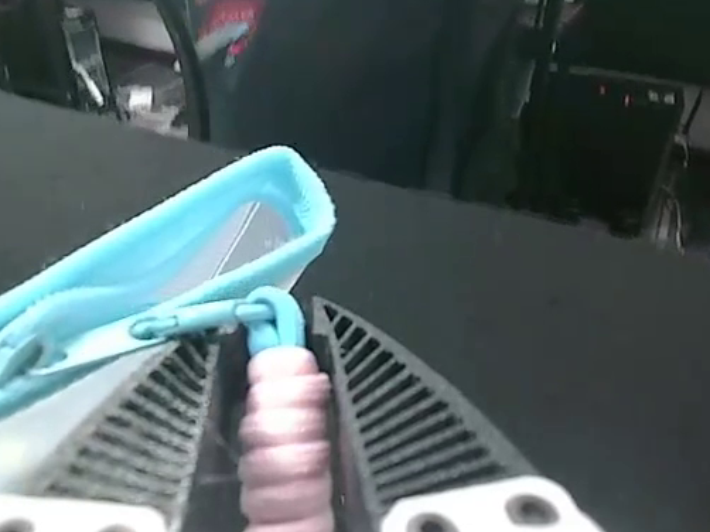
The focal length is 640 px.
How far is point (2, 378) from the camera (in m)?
0.133
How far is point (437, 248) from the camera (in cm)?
40.3
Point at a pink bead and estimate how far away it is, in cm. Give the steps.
Position in the image: (283, 439)
Edges: (242, 449), (330, 449)
Size in the image = 330 - 242 = 88 px
Actual size ≈ 1.5 cm
Distance from the camera = focal length × actual size / size in the image = 640 × 1.5 / 88 = 10.9 cm
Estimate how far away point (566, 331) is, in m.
0.344
